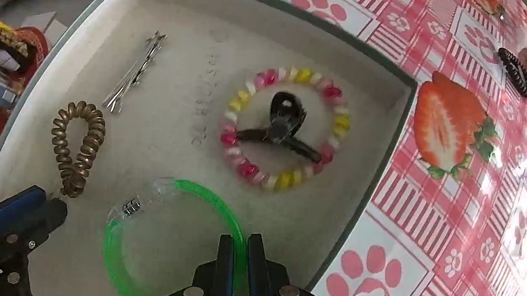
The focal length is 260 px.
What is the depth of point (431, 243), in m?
0.121
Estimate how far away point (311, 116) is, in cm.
13.1
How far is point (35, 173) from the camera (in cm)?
15.1
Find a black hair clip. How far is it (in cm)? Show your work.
Pixel: (287, 113)
Opposite edges: (279, 145), (293, 95)
Size in pixels = √((293 − 279)² + (145 − 95)²) = 52 px
Real size ≈ 2.5 cm
Depth = focal length × real size ÷ size in pixels = 260 × 2.5 ÷ 52 = 12.5 cm
